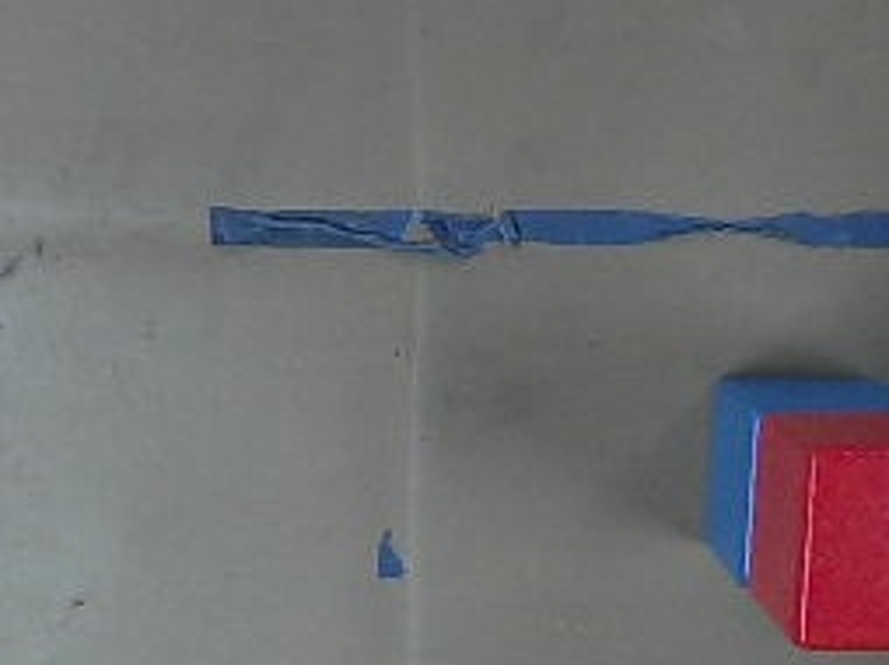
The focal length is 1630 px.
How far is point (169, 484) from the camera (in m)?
0.469
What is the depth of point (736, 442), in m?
0.439
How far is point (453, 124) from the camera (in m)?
0.446
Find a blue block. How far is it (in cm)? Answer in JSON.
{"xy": [747, 400], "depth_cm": 43.5}
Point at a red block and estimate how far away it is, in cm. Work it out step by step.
Position in the image: (887, 512)
Opposite edges: (885, 414), (885, 649)
Apparent span = 649 − 414 = 235 px
Physical span ≈ 5.7 cm
Depth = focal length × physical span ÷ apparent span = 1630 × 5.7 ÷ 235 = 39.5 cm
